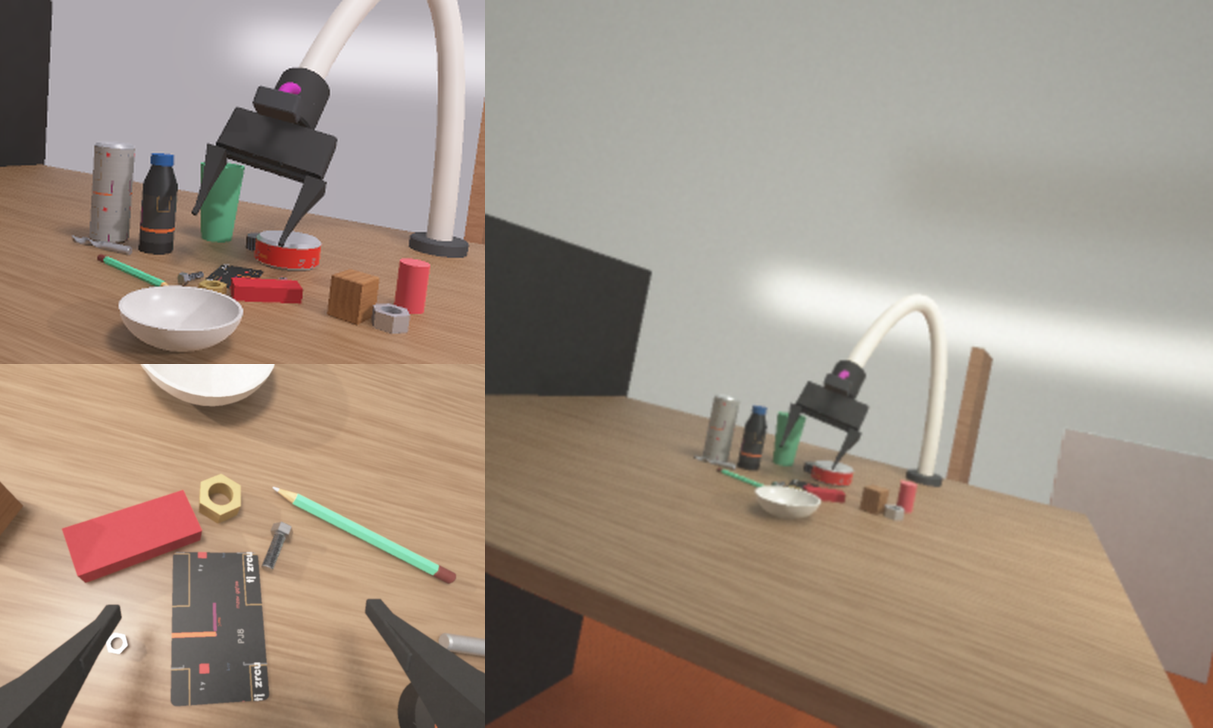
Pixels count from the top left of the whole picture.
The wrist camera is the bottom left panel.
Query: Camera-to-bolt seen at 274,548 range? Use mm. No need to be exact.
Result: 200 mm
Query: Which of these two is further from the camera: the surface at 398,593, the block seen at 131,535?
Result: the surface at 398,593
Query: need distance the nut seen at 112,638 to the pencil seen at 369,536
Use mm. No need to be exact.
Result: 172 mm
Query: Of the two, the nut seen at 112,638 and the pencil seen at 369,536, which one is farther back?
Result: the pencil
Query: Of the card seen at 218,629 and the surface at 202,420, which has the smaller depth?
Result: the card seen at 218,629
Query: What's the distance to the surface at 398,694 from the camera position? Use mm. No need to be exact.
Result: 193 mm
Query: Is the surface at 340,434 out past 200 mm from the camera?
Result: yes
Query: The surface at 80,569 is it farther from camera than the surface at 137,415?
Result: no
